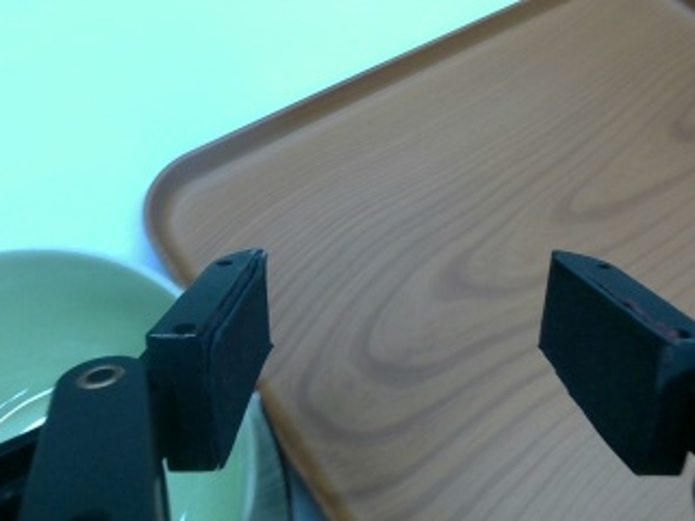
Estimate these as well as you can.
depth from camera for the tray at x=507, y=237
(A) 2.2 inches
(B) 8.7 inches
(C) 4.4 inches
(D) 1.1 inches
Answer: B
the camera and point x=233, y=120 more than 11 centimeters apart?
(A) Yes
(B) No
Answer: A
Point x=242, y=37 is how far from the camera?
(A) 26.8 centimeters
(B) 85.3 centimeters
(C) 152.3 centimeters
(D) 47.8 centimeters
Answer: A
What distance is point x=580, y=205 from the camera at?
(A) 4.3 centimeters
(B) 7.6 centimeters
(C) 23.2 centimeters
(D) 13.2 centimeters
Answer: C
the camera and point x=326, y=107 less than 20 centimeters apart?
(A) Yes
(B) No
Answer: B
